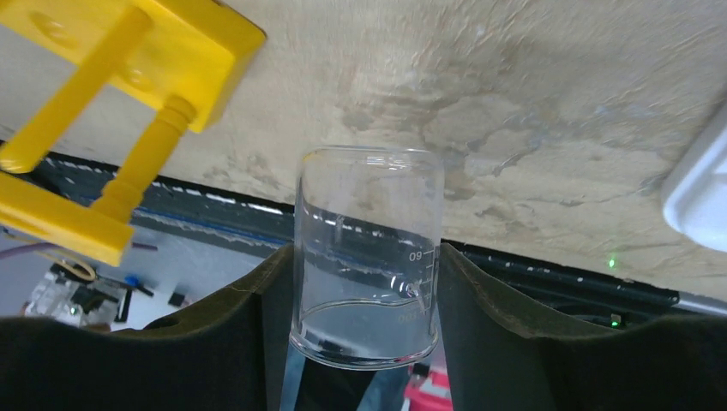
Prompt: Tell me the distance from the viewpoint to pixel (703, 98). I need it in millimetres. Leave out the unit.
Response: 120

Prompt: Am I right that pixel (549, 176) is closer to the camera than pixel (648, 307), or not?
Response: yep

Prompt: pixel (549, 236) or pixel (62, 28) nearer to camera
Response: pixel (62, 28)

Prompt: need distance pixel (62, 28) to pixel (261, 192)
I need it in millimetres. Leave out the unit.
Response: 142

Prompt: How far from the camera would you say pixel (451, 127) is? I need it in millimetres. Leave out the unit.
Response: 163

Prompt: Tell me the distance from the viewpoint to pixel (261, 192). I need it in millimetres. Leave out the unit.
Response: 271

